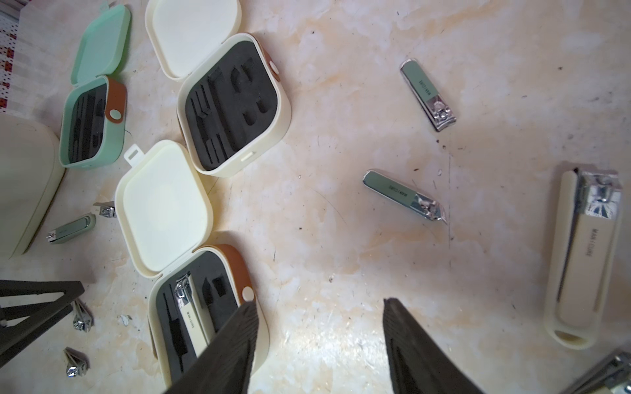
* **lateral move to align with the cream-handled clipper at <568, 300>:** Right: 13.9 centimeters.
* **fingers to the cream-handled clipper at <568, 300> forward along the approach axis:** 2.3 centimeters.
